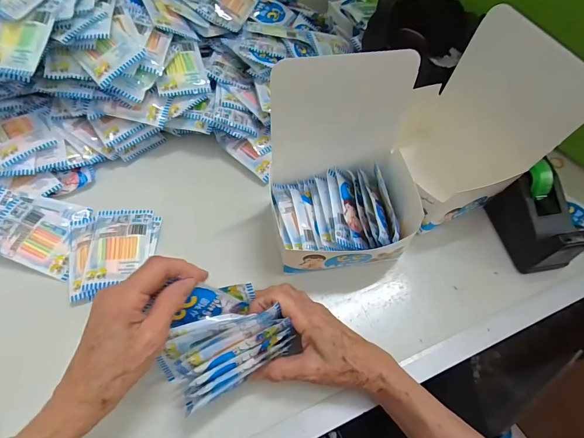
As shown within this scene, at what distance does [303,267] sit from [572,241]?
28.1 centimetres

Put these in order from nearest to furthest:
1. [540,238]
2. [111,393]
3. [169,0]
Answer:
[111,393] < [540,238] < [169,0]

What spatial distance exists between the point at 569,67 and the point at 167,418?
49.0cm

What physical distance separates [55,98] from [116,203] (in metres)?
0.169

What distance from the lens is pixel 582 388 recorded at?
2.018ft

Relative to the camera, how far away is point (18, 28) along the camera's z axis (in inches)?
14.80

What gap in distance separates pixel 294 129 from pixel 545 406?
0.787 metres

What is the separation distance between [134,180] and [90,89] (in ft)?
0.401

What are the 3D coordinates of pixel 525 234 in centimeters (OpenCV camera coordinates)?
(26.8, 1.8, 39.5)

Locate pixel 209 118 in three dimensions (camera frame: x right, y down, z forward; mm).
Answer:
(-109, -133, 454)

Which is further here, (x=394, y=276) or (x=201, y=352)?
(x=394, y=276)

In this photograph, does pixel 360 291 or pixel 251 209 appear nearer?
pixel 360 291

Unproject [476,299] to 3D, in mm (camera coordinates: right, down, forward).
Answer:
(211, 92, 394)

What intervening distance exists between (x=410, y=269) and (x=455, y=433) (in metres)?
0.168

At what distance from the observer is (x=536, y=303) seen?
15.41 inches

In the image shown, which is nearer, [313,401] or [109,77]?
[313,401]

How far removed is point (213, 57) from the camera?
496 mm

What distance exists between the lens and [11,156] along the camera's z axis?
411mm

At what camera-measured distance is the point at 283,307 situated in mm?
315

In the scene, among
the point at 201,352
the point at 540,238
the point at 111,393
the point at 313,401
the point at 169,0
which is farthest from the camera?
the point at 169,0

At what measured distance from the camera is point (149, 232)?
0.412 meters

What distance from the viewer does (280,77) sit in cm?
30.7

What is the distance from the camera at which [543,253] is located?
37.8 centimetres
